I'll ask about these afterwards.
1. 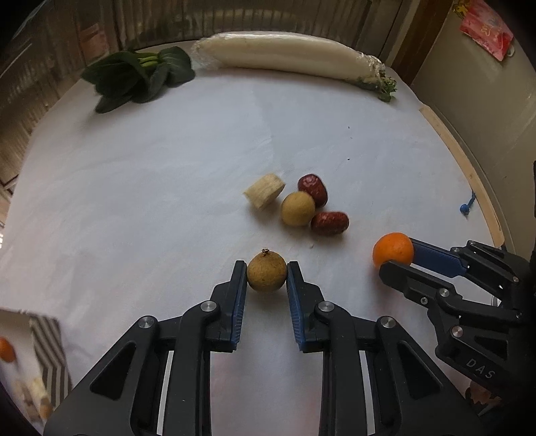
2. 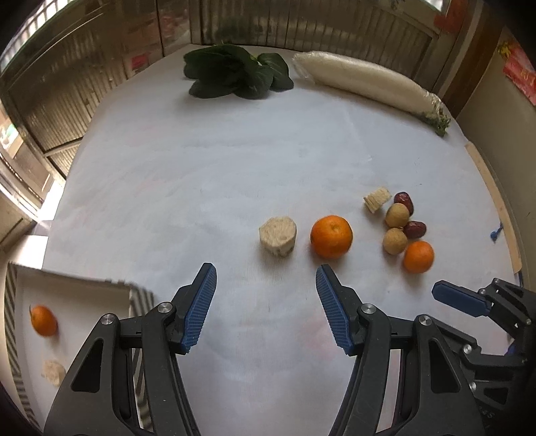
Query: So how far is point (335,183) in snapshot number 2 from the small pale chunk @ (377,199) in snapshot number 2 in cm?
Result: About 4.6 cm
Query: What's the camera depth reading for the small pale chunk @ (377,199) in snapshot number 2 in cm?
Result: About 16.9 cm
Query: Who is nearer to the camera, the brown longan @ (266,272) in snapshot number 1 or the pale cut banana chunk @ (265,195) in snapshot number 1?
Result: The brown longan
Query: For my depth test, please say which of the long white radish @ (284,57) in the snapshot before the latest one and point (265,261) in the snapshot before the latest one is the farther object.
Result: The long white radish @ (284,57) in the snapshot before the latest one
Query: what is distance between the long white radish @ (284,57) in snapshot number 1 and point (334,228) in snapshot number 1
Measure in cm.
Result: About 25.6 cm
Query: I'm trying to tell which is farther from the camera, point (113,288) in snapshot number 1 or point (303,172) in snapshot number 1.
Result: Point (303,172) in snapshot number 1
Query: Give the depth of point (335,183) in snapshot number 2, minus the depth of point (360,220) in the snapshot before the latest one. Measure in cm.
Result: 3.2 cm
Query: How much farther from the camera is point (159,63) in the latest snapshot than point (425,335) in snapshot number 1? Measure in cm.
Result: 18.8 cm
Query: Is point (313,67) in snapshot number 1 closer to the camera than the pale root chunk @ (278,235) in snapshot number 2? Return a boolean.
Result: False
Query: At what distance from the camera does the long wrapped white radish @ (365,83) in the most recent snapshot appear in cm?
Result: About 25.8 cm
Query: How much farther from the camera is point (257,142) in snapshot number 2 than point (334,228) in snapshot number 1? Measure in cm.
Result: 7.0 cm
